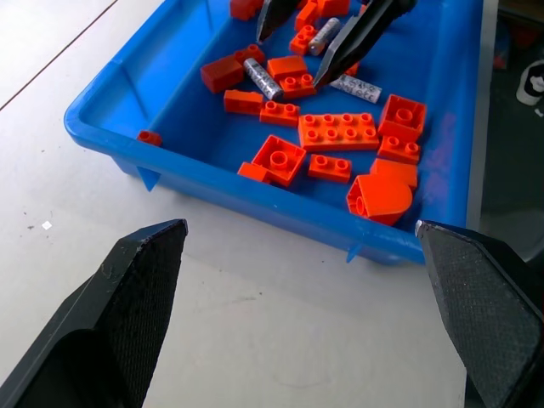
**Question:** Which is further into the scene, the surface at x=468, y=331 or the surface at x=355, y=238?
**Answer:** the surface at x=355, y=238

**Question:** Does the surface at x=219, y=396 lie beyond 400 millimeters of the camera?
**Answer:** no

**Question:** How far off is the surface at x=356, y=376 from whoever took this picture, in mm?
**Answer:** 192 millimeters

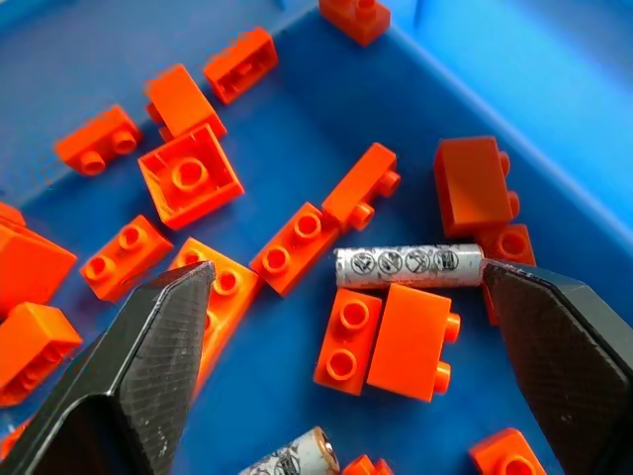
**Question:** Which is further into the scene, the surface at x=37, y=165 or the surface at x=258, y=289?
**Answer:** the surface at x=37, y=165

**Question:** Does the surface at x=130, y=158 lie beyond 100 millimeters of the camera?
**Answer:** yes

**Question:** How far off is the surface at x=146, y=267 from whoever took this picture, in mm?
**Answer:** 146 millimeters

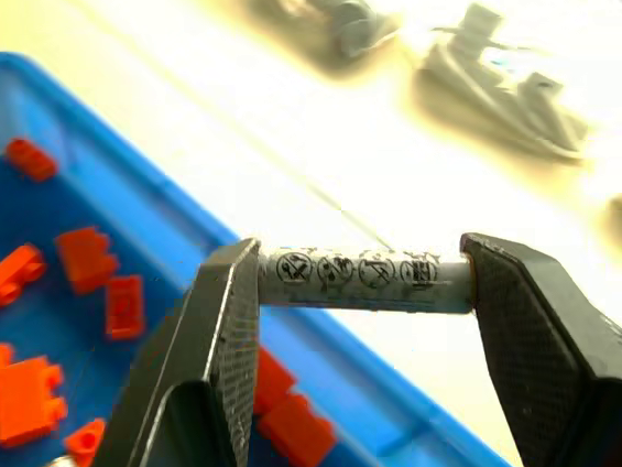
**Question:** Which is further into the scene, the surface at x=497, y=373 or the surface at x=356, y=226?
**Answer:** the surface at x=356, y=226

**Question:** Does the surface at x=342, y=42 lie beyond 180 millimeters of the camera?
**Answer:** yes

**Question:** How far off is the surface at x=105, y=140 from whoever took this picture, in mm?
**Answer:** 203 millimeters

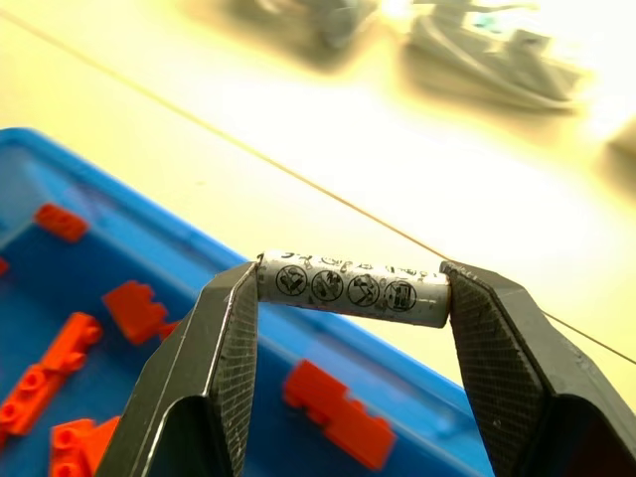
**Question:** Which is further into the scene, the surface at x=294, y=261 or the surface at x=165, y=389?
**Answer:** the surface at x=294, y=261

**Question:** Does the surface at x=203, y=299 lie beyond 58 millimeters of the camera?
**Answer:** yes

**Question:** How far off is the surface at x=247, y=344 from whoever took this picture, in mm?
**Answer:** 82 millimeters

